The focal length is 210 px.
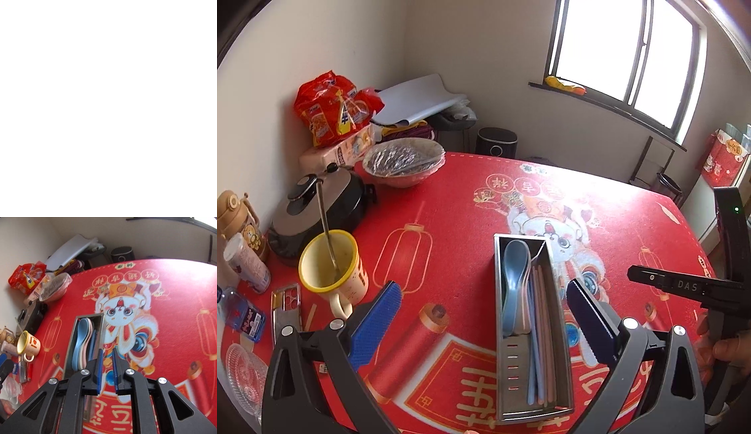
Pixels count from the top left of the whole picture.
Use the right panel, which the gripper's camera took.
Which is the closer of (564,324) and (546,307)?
(564,324)

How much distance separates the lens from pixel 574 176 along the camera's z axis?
0.60 meters

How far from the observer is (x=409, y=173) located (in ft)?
1.29

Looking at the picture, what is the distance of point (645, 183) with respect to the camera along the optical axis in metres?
1.33

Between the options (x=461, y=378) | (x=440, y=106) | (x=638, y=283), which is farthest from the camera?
(x=440, y=106)

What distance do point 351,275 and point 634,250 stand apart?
22.32 inches

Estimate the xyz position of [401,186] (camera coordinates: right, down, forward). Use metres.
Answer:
(-0.186, -0.082, 0.447)

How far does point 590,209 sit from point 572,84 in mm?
973

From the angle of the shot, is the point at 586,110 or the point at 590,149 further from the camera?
the point at 590,149

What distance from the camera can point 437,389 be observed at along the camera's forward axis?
194mm

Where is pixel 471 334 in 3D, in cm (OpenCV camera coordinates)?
(-1.5, 15.6, 25.6)

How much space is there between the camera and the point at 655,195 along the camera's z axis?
626 millimetres

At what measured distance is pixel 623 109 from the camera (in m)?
1.07

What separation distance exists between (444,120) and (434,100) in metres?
0.13

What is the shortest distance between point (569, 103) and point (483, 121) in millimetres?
567

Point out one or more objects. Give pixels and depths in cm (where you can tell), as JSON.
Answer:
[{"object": "glass dish", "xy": [240, 378]}, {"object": "metal utensil holder", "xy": [506, 367]}, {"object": "blue spoon", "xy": [513, 267], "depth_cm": 30.6}, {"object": "wrapped bowl", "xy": [403, 159], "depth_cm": 42.9}, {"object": "black pot", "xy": [314, 208], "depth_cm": 29.6}, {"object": "yellow-rimmed mug", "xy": [330, 267], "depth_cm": 24.9}]

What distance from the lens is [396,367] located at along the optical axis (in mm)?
204

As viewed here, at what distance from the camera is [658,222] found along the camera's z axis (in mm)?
501
